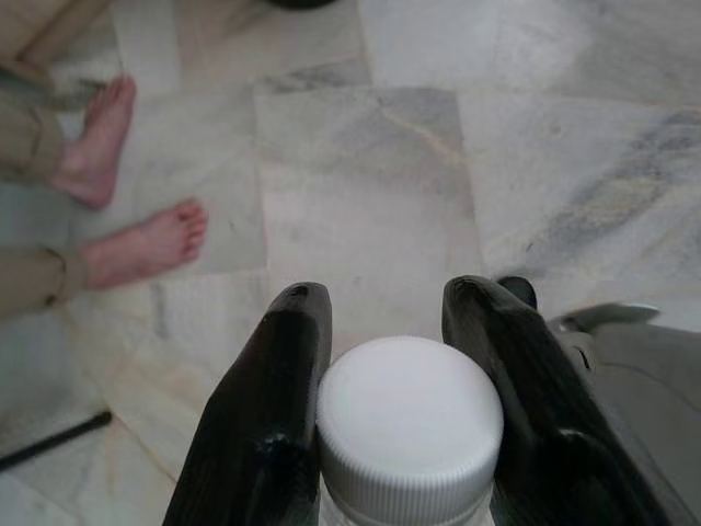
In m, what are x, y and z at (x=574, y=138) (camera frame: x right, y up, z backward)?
(0.308, 0.171, -0.635)

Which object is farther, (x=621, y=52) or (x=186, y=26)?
(x=186, y=26)

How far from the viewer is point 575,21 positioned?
0.647 meters

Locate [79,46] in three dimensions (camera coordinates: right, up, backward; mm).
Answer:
(-542, 411, -858)

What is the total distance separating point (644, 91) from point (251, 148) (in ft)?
1.943

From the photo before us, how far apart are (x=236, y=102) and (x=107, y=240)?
31.4cm

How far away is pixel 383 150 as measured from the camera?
690 mm

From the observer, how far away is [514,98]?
0.659 meters

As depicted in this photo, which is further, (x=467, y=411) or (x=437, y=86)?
(x=437, y=86)

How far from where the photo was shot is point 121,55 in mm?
835

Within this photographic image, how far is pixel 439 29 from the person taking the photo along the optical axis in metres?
0.695

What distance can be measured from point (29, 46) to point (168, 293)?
0.513 meters

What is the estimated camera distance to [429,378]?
2.68 inches

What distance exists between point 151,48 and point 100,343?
0.550 m

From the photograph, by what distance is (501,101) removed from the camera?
26.09 inches

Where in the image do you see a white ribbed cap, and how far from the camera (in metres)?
[410, 426], 0.061 metres

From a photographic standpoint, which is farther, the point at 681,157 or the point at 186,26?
the point at 186,26

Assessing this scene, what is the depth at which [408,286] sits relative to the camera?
0.655m
